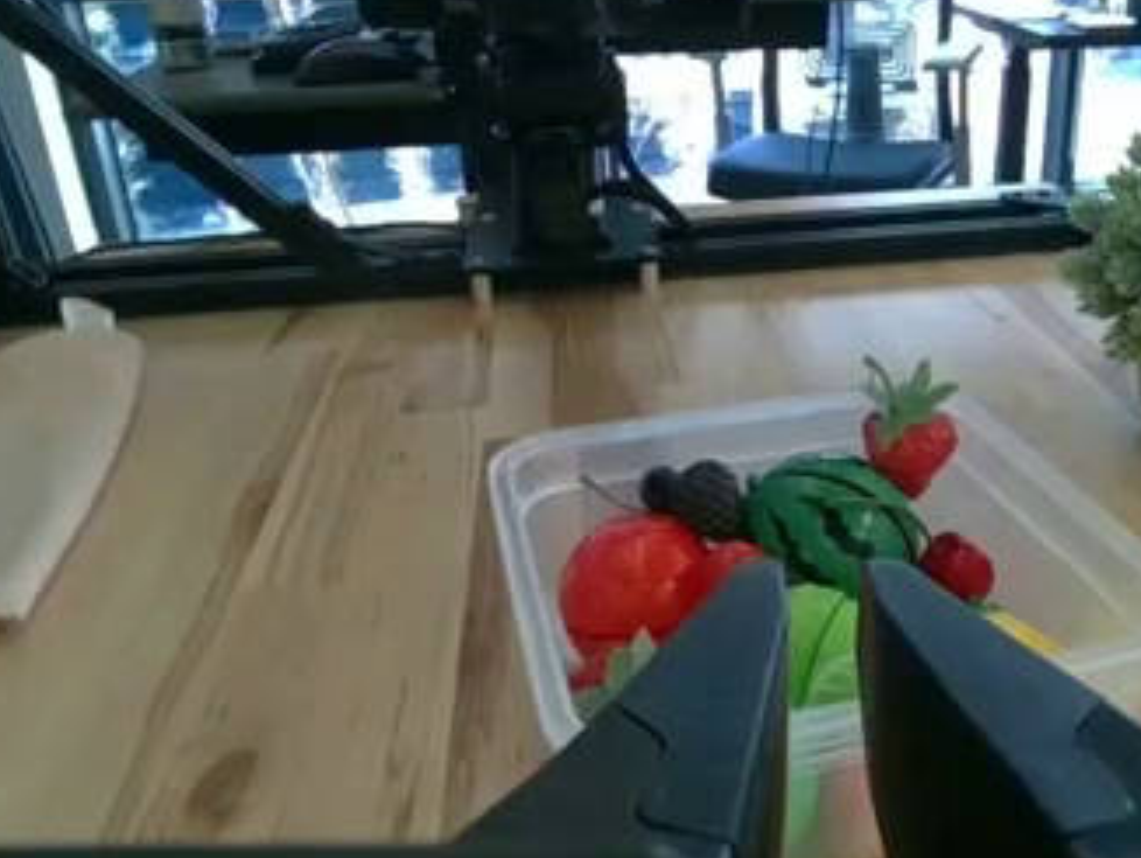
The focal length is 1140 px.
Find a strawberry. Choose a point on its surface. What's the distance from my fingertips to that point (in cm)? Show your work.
Where the fingertips would meet: at (822, 606), depth: about 10.9 cm
Strawberry: at (904, 429), depth: about 40.3 cm
Ahead = object depth - fingertip depth = 40.3 - 10.9 = 29.4 cm
Right of the fingertips: about 5.8 cm
Down from the fingertips: about -1.3 cm
Straight-line distance = sqrt(ahead^2 + right^2 + down^2) = sqrt(29.4^2 + 5.8^2 + (-1.3)^2) = 30.0 cm
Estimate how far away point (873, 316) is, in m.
0.733
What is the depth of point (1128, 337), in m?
0.506
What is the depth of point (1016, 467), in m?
0.382
